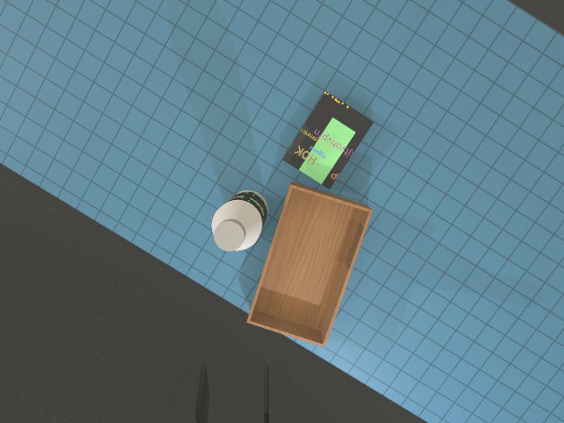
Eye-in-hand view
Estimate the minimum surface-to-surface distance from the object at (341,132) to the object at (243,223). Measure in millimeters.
56 mm
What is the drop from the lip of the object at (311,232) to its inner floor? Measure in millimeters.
40 mm
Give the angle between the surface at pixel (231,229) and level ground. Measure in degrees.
0°
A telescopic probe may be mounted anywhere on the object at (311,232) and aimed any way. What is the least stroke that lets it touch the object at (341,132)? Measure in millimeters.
6 mm
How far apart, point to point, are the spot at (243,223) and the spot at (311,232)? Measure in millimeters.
166 mm
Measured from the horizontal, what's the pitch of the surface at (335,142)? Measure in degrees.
0°
